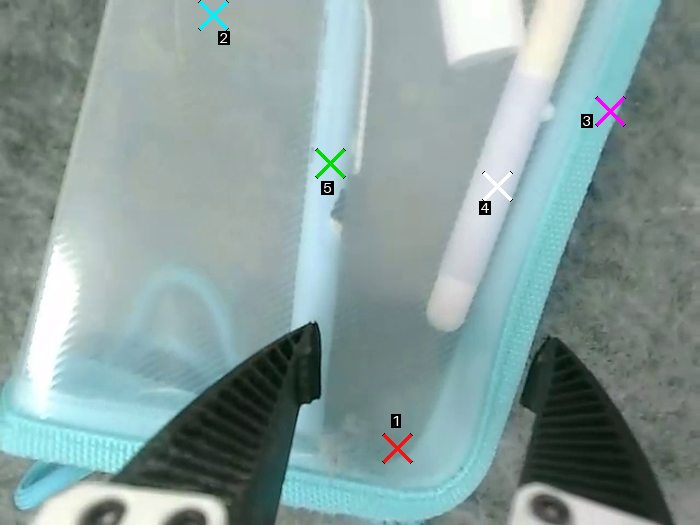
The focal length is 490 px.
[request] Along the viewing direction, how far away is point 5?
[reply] 14.0 cm
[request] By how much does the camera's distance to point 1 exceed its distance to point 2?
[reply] 2.4 cm
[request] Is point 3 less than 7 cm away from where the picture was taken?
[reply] no
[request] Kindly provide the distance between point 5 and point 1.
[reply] 9.1 cm
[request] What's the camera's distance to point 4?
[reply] 14.4 cm
